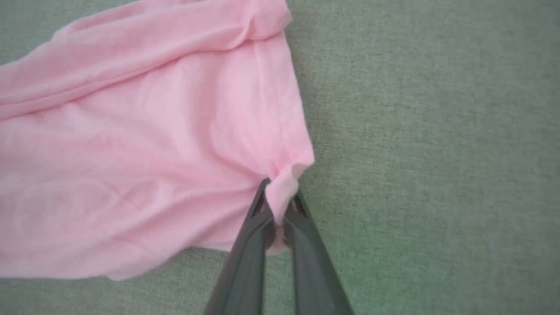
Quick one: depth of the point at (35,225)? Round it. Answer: ~4 inches.
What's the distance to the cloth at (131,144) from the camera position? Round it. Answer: ~4 inches.
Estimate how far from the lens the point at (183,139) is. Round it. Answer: ~4 inches.
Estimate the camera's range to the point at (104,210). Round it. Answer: ~4 inches.
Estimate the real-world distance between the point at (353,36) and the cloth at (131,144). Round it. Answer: ~5 inches.
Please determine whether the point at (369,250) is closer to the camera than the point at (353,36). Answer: Yep.
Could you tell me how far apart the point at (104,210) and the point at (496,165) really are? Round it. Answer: ~8 inches.
